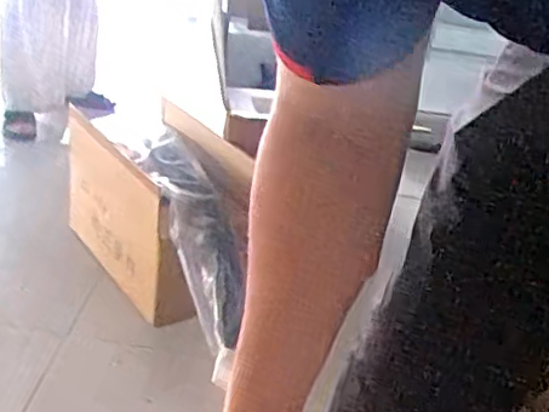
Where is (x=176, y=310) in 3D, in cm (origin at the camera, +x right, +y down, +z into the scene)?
(-19.2, 20.5, 138.1)

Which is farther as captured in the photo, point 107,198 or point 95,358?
point 107,198

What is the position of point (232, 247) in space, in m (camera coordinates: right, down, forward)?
(-0.075, 0.073, 1.238)

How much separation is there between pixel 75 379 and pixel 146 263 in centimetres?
25.0

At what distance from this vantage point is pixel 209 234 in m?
1.245

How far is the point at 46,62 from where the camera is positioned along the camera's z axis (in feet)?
7.011

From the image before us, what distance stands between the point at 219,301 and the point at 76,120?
1.818 feet

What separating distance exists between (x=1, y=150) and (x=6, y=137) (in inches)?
1.83

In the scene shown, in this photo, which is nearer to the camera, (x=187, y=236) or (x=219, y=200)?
(x=187, y=236)

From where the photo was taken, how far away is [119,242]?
4.580 feet

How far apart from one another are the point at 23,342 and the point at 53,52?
1194 millimetres

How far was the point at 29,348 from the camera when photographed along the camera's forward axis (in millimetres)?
1219

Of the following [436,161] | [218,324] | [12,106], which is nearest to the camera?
[436,161]

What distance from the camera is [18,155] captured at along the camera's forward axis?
6.679ft

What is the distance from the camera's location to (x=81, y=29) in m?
2.243

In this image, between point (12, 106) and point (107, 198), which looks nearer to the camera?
point (107, 198)

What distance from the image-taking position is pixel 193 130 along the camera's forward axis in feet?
4.829

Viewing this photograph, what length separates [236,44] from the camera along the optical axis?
203.9 cm

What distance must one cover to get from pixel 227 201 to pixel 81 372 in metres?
0.409

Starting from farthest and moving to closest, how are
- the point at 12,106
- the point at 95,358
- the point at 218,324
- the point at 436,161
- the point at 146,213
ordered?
the point at 12,106 > the point at 146,213 > the point at 95,358 > the point at 218,324 > the point at 436,161

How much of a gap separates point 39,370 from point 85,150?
510mm

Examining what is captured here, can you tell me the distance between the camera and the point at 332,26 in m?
1.013

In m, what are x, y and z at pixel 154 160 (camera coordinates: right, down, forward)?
(-0.241, -0.091, 1.416)
